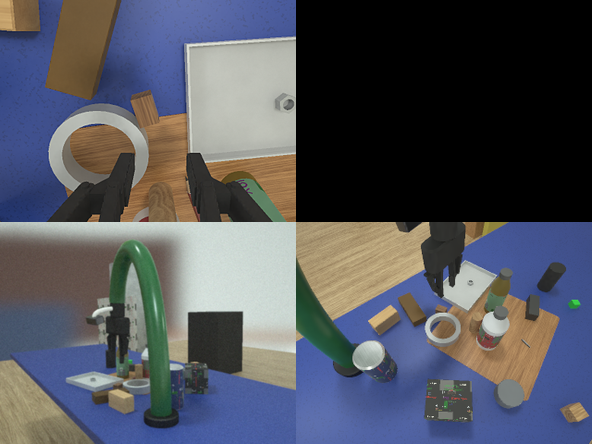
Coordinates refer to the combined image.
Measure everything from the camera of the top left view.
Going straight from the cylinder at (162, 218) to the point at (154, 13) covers 8.1 inches.
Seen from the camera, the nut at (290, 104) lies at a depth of 9.5 inches.
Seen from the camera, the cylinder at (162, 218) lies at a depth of 9.1 inches.
